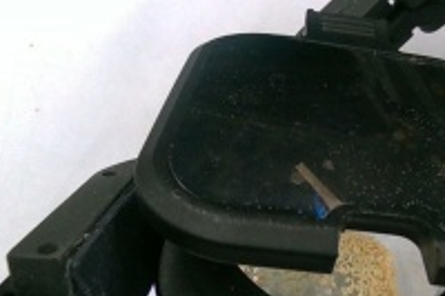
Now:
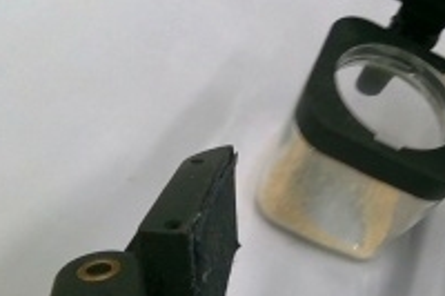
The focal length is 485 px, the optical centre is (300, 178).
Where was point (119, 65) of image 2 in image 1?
out of view
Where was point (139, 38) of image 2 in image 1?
out of view
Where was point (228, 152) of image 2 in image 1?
on the gripper
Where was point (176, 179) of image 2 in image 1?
on the gripper
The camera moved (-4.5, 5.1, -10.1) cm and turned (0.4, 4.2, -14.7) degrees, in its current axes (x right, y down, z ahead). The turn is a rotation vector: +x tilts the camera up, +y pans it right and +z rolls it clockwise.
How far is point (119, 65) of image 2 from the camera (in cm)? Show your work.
Match in image 1: out of view, so can't triangulate
Depth by eye ≈ 26.2 cm
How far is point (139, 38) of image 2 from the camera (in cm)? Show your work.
Match in image 1: out of view, so can't triangulate
Depth by eye ≈ 27.7 cm
